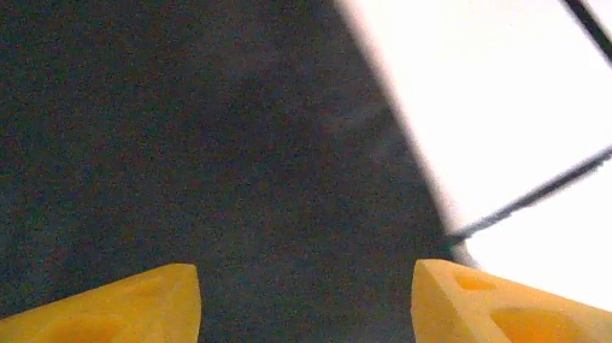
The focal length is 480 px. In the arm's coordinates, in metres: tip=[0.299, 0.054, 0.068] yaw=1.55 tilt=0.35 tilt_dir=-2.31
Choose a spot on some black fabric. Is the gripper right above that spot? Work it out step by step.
Black fabric: pixel (151, 58)
Where the gripper would land: (353, 177)
Error right in the image ≈ -0.066 m
Error up in the image ≈ 0.037 m
Image right, in the arm's axes = (cos(yaw), sin(yaw)) = (cos(1.55), sin(1.55)) = (0.021, 1.000)
Image up, in the arm's axes = (-sin(yaw), cos(yaw)) = (-1.000, 0.021)
Move = error right × image right + error up × image up = -0.066 × (0.021, 1.000) + 0.037 × (-1.000, 0.021) = (-0.038, -0.065) m
Target = tip + move = (0.299, 0.054) + (-0.038, -0.065) = (0.261, -0.011) m
Distance to move = √((-0.038)² + (-0.065)²) = 0.075 m
Lined up (within 0.02 m)? 0.075 ≥ 0.02, so no
